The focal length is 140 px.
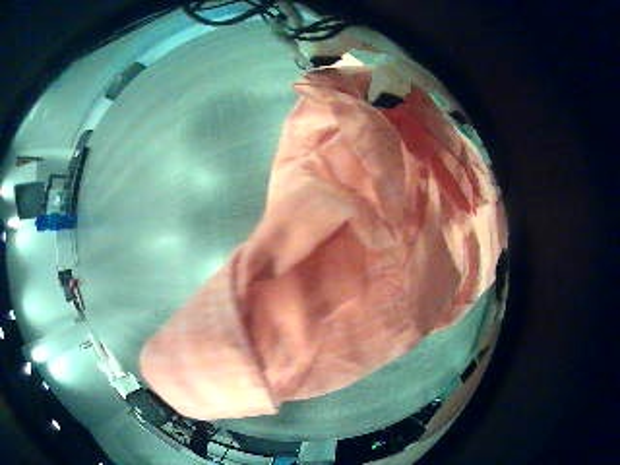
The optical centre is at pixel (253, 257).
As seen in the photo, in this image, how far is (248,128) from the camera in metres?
0.099

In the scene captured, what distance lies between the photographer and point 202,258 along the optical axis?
13.0 cm

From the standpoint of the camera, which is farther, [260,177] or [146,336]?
[146,336]

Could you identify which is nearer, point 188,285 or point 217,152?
point 217,152

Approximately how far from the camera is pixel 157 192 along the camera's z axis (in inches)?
5.52

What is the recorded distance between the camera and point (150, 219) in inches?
5.86

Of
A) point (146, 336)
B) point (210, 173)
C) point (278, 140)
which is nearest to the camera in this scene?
point (278, 140)

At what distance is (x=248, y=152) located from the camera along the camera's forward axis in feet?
0.338

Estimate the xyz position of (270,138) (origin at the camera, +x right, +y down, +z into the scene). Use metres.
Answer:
(0.015, -0.097, 0.096)

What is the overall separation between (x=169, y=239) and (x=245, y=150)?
0.375 ft

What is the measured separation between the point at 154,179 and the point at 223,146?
9.9cm

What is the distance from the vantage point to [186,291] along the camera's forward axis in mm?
142

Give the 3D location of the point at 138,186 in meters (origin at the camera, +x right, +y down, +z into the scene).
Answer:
(-0.155, -0.097, 0.152)

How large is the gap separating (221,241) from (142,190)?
0.142 meters

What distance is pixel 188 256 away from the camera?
5.31 inches

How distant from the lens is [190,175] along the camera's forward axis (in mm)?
123

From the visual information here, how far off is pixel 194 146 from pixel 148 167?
0.081 meters

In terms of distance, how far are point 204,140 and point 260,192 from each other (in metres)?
0.085

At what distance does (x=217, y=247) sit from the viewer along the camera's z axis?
12.3 centimetres

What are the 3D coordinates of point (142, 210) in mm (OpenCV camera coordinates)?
(-141, -61, 153)

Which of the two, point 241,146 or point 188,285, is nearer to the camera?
point 241,146

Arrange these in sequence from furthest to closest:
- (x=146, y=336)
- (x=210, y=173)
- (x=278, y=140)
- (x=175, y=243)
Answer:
(x=146, y=336) → (x=175, y=243) → (x=210, y=173) → (x=278, y=140)

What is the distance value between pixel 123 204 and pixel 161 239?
4.81 inches
